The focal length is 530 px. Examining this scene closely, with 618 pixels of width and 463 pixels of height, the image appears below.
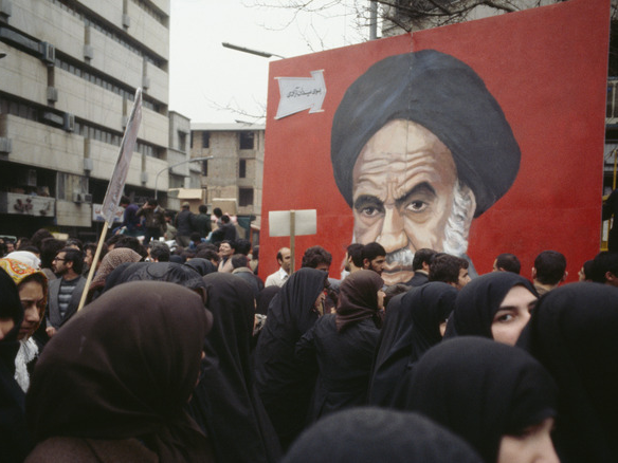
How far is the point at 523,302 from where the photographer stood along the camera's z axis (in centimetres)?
244

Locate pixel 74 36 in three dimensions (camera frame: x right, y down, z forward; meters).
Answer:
(-12.77, -10.63, 28.96)

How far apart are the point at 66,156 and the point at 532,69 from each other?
89.9 ft

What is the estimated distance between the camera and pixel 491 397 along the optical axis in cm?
129

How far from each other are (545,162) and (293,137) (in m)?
4.08

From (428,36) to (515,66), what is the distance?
4.50 ft

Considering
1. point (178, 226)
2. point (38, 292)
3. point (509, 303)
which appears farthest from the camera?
point (178, 226)

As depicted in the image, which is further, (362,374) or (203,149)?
(203,149)

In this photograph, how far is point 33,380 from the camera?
4.70 ft

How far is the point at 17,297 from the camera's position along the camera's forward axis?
7.46 feet

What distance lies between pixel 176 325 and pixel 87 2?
111ft

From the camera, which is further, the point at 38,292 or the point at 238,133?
the point at 238,133

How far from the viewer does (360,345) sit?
11.3 feet

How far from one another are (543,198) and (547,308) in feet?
17.4

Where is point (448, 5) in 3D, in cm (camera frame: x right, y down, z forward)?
(290, -470, 1113)

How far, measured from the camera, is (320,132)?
871 cm

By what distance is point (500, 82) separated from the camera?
6.93m

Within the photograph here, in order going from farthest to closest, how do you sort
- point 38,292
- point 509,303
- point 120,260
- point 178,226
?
point 178,226 > point 120,260 > point 38,292 > point 509,303

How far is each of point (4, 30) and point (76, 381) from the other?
2749 centimetres

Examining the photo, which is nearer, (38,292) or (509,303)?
(509,303)

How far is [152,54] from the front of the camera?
128 ft

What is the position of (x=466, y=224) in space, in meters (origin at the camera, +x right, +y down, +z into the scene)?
(2.12, -0.09, 7.22)

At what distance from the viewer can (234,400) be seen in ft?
7.85
